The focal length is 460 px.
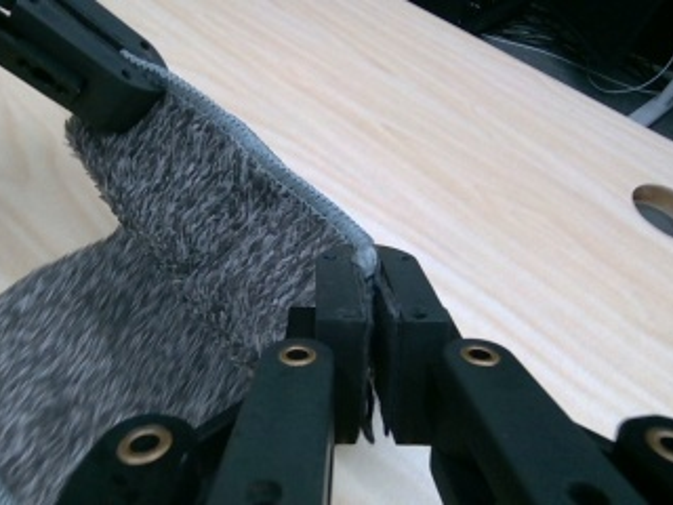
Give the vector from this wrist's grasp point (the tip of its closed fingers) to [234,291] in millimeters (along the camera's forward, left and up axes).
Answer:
(12, 33, -2)

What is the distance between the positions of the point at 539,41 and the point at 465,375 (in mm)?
2032

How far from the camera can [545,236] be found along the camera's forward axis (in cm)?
26.4

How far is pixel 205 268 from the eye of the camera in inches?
5.25

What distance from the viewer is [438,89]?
0.341 meters

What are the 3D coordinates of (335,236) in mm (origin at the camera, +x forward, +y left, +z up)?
(101, 0, 3)

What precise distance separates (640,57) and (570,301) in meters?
1.949

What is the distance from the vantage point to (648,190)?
0.313m

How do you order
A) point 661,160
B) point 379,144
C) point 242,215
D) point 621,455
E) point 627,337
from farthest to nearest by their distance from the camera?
point 661,160 → point 379,144 → point 627,337 → point 242,215 → point 621,455

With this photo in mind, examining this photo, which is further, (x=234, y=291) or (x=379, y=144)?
(x=379, y=144)

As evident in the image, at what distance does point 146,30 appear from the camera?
0.330 meters

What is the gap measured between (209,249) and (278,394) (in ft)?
0.281

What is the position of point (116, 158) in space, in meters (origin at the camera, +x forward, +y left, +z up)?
(0.142, 0.070, 0.030)

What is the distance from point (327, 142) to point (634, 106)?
1.740m

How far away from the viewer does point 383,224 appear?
249 mm

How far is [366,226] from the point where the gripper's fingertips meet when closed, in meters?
0.136

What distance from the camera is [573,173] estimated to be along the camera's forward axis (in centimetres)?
30.5

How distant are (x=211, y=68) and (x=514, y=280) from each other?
0.786 feet

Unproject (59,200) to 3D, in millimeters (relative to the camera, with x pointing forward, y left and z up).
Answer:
(223, 139, 26)

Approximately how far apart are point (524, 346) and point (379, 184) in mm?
117

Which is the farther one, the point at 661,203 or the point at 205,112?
the point at 661,203

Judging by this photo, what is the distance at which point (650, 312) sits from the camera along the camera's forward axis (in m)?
0.242

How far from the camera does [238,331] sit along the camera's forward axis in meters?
0.124

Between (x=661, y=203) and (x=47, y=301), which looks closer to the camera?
(x=47, y=301)

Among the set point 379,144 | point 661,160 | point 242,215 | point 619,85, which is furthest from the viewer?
point 619,85

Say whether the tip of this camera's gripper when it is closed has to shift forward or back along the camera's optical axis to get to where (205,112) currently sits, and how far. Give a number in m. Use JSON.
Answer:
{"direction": "forward", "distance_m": 0.020}

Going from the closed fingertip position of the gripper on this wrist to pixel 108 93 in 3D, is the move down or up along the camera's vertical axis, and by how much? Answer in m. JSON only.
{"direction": "up", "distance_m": 0.054}
